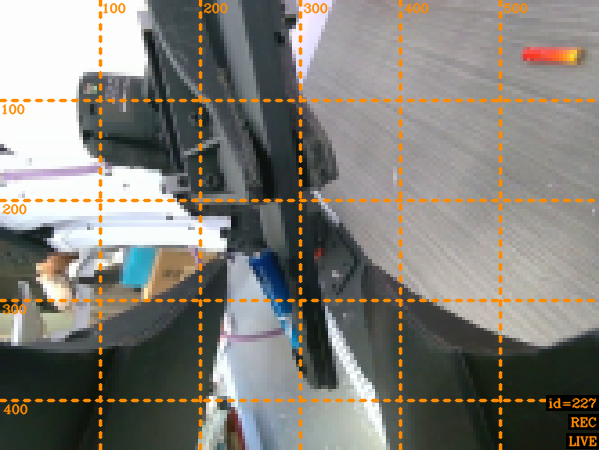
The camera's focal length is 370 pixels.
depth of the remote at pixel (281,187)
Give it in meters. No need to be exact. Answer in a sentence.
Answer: The remote at pixel (281,187) has a depth from the camera of 0.11 meters.
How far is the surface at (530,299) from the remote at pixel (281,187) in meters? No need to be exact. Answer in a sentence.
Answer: A string stretched from the surface at (530,299) to the remote at pixel (281,187) would measure 0.25 meters.
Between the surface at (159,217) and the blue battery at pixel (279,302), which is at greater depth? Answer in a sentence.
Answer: Out of the surface at (159,217) and the blue battery at pixel (279,302), the one further from the camera is the surface at (159,217).
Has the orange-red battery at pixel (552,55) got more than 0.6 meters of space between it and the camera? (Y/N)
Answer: N.
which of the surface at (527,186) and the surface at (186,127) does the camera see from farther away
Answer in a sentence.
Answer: As for the surface at (527,186) and the surface at (186,127), the farther away is the surface at (527,186).
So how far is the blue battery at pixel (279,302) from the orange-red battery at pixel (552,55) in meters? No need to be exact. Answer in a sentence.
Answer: The real-world distance between the blue battery at pixel (279,302) and the orange-red battery at pixel (552,55) is approximately 0.29 meters.
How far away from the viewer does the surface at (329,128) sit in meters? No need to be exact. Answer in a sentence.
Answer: Looking through the camera, the surface at (329,128) is about 0.55 meters away.
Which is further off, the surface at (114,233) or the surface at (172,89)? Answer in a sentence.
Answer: Comparing how far the surface at (114,233) and the surface at (172,89) are from the camera, the farther is the surface at (114,233).
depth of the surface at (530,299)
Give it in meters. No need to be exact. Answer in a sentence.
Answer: Along the camera's viewing axis, the surface at (530,299) is 0.28 meters out.
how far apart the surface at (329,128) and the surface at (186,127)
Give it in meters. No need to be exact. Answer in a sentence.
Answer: The surface at (186,127) lies at a distance from the surface at (329,128) of about 0.41 meters.
